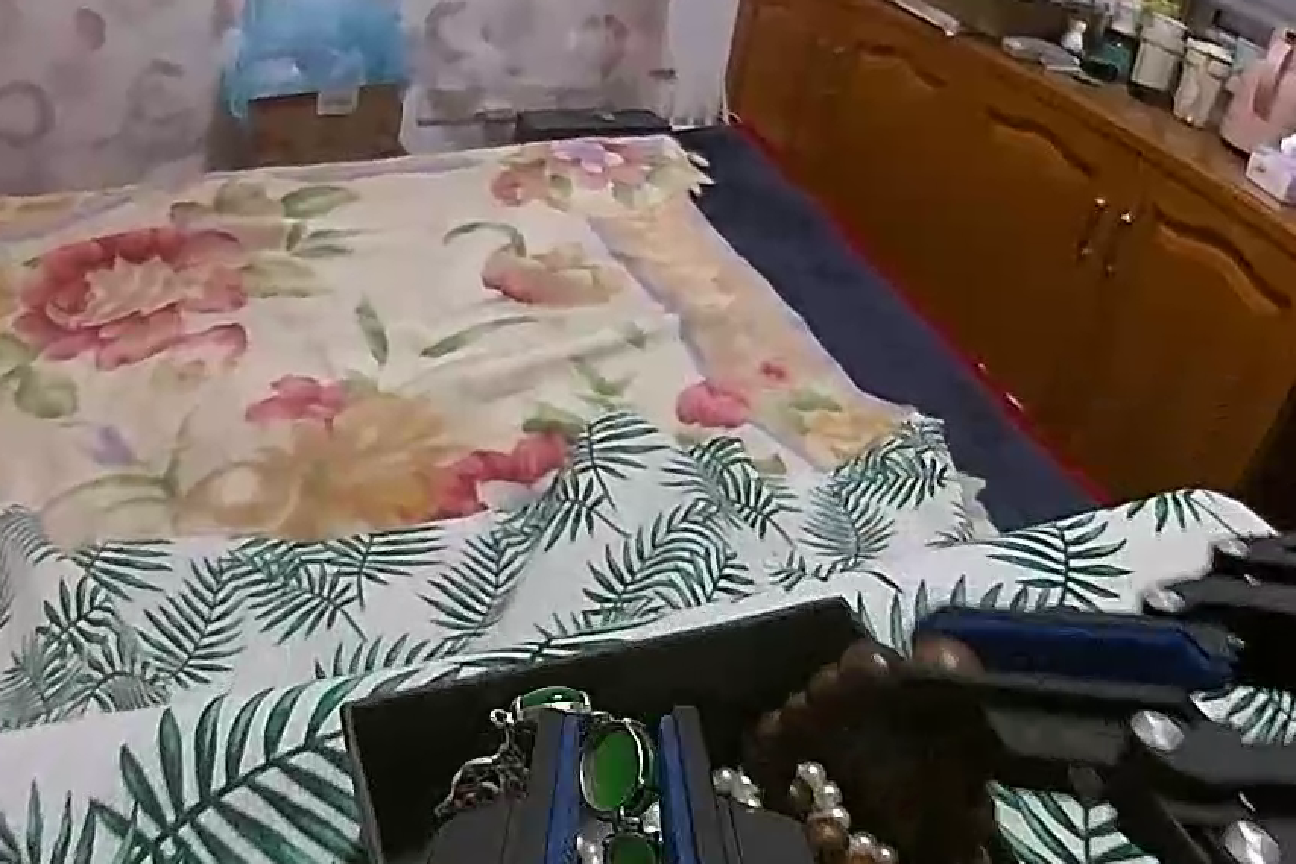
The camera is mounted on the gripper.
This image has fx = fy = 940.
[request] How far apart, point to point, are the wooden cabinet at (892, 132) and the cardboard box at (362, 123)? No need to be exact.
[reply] I'd say 102 centimetres.
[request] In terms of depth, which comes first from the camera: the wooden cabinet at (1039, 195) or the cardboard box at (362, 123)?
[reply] The closer one is the wooden cabinet.
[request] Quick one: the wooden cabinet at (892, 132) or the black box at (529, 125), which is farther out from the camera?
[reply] The farther one is the black box.
